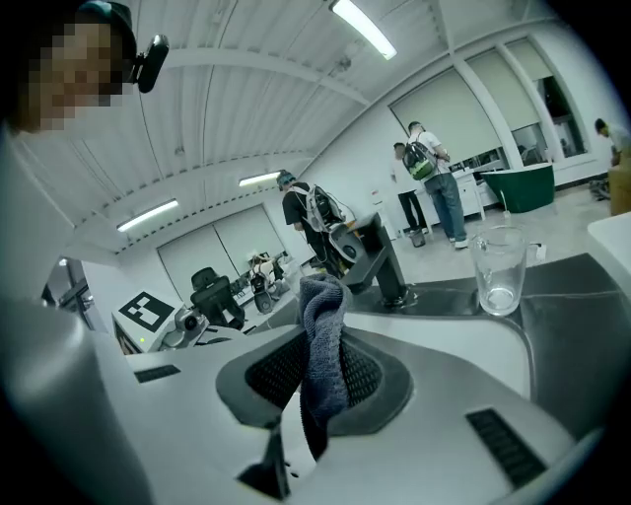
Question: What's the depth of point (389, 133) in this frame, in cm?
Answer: Looks like 233.6 cm.

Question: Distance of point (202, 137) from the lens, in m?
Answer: I'd estimate 1.468 m.

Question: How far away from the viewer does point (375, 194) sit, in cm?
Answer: Roughly 293.2 cm.

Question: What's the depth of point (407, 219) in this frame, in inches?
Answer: 101.5 in, roughly.

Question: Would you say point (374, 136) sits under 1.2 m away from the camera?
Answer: No

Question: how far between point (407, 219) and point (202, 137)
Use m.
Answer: Approximately 3.660 m.

